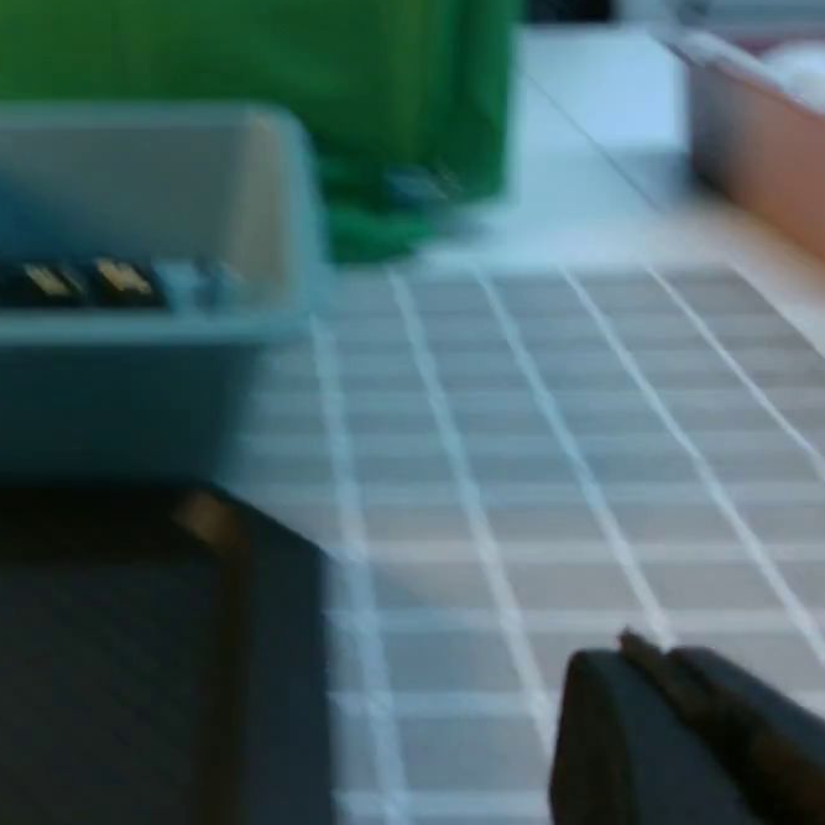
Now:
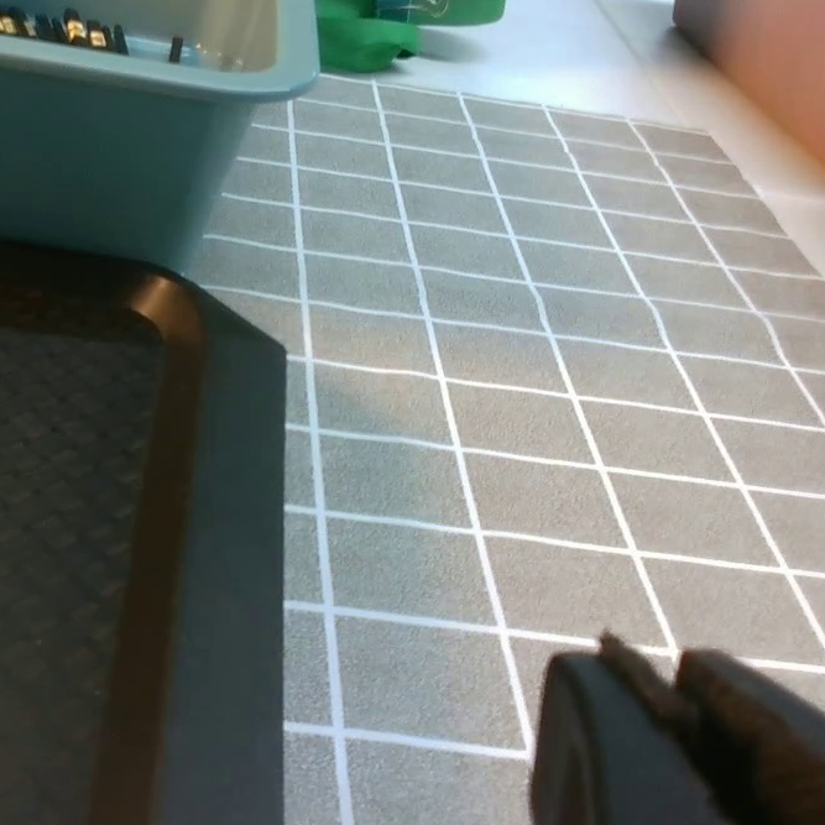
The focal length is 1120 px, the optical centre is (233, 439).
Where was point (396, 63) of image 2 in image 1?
[411, 246]
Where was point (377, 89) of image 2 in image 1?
[396, 277]
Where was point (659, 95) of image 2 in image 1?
[678, 237]
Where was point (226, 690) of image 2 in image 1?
out of view
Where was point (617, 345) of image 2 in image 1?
[663, 492]
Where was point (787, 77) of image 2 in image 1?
[799, 201]
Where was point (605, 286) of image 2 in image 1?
[643, 433]
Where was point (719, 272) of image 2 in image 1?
[758, 405]
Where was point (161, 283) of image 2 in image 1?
[204, 499]
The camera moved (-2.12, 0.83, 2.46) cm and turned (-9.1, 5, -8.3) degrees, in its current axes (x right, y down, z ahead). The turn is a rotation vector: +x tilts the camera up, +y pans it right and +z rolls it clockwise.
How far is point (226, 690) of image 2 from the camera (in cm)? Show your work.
In image 1: out of view, so can't triangulate
Estimated depth: about 24.9 cm
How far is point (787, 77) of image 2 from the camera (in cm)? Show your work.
In image 1: (799, 201)
Lens distortion: small
With the camera's turn undone = (799, 201) rotated by (9.1, -5, 8.3) degrees = (742, 101)
Parallax in x = 742 - 787 = -45 px
Pixels from centre = 742 - 233 = 509 px
Depth = (focal length * move right - pixels from centre * move ahead) / parallax = (1120 * (-2.12) - 509 * 2.46) / (-45) = (-2374.4 - 1252.14) / (-45) = -3626.54 / (-45) = 80.6 cm
